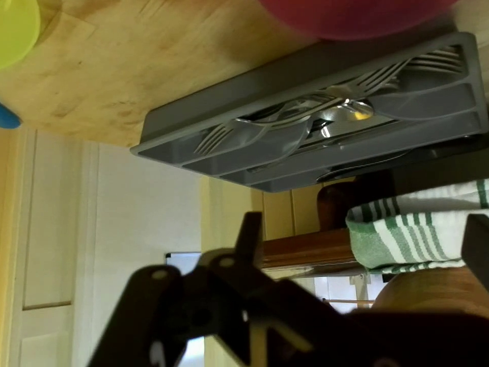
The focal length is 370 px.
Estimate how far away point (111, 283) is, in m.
1.640
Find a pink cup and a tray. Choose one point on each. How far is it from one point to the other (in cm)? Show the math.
Pink cup: at (359, 18), depth ≈ 12.9 cm
Tray: at (237, 94), depth ≈ 31.0 cm
Gap across the image ≈ 7.0 cm
Depth gap = 31.0 - 12.9 = 18.1 cm
Straight-line distance = sqrt(gap across the image^2 + depth gap^2) = sqrt(7.0^2 + 18.1^2) = 19.4 cm
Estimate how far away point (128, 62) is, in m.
0.291
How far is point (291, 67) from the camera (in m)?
0.288
